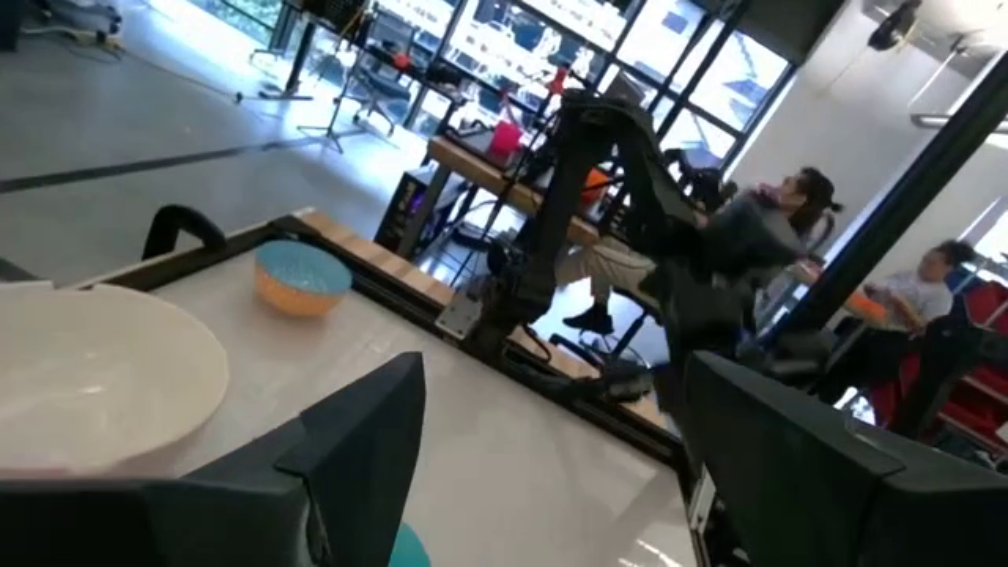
- Which of these two is further from the camera: the pale bowl at column 95, row 378, the blue-orange bowl at column 303, row 276? Answer in a sentence.
- Comparing the pale bowl at column 95, row 378 with the blue-orange bowl at column 303, row 276, the object at greater depth is the blue-orange bowl.
- How wide do my fingers need to spread to hold the blue-orange bowl at column 303, row 276, in millimeters? Answer in a sentence.
- Edge to edge, the blue-orange bowl at column 303, row 276 spans 108 millimetres.
- Distance from the pale bowl at column 95, row 378 to the blue-orange bowl at column 303, row 276, in millimeters? Answer in a sentence.
- The estimated distance from the pale bowl at column 95, row 378 to the blue-orange bowl at column 303, row 276 is 280 millimetres.
